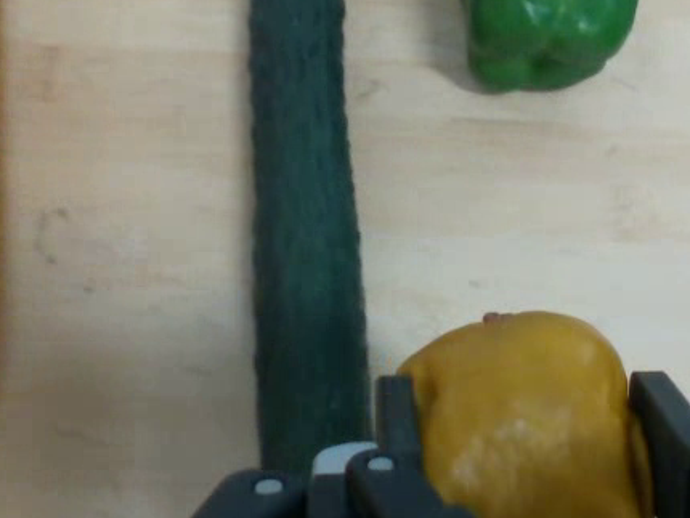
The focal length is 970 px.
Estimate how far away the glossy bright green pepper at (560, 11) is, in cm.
33.5
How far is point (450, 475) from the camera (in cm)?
17.5
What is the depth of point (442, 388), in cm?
19.0
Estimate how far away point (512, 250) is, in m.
0.362
